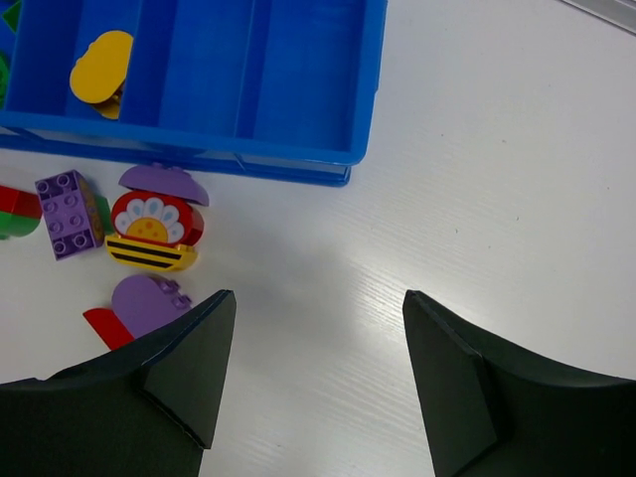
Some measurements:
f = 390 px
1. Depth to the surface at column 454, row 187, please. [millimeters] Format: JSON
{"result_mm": 334}
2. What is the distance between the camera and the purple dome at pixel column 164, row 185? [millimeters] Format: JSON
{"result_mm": 300}
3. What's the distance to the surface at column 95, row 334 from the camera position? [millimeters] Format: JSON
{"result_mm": 320}
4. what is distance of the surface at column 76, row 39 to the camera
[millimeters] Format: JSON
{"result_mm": 334}
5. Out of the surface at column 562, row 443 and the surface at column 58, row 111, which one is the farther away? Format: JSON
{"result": "surface at column 58, row 111"}
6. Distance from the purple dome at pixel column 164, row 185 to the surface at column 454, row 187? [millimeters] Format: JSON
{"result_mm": 237}
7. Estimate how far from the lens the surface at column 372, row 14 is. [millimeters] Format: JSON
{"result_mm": 261}
